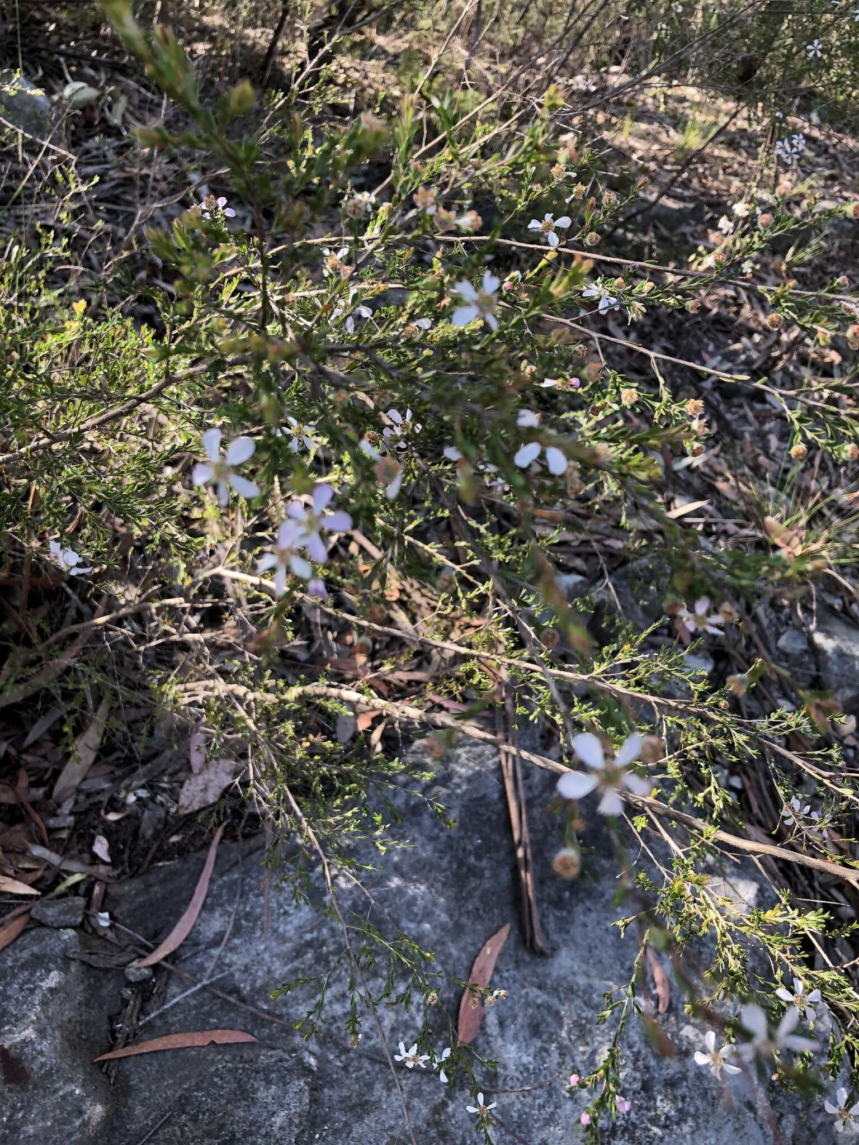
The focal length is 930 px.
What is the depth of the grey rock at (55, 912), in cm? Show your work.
Opposite edges: (30, 912), (84, 912)
Actual size ≈ 3.6 cm
Apparent size = 84 - 30 = 54 px
Depth = focal length × actual size / apparent size = 930 × 3.6 / 54 = 62.0 cm
